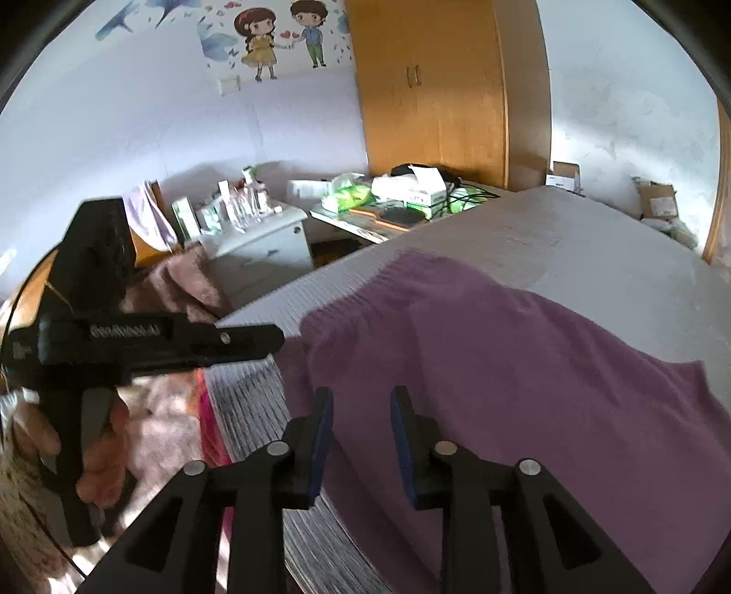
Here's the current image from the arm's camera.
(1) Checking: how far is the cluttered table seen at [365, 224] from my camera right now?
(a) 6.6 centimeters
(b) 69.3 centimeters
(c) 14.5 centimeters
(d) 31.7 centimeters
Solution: b
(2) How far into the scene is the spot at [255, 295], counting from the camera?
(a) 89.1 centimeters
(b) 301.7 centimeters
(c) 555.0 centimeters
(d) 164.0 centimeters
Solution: a
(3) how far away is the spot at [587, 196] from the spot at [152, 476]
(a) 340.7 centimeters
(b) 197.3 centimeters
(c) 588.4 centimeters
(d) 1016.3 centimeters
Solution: b
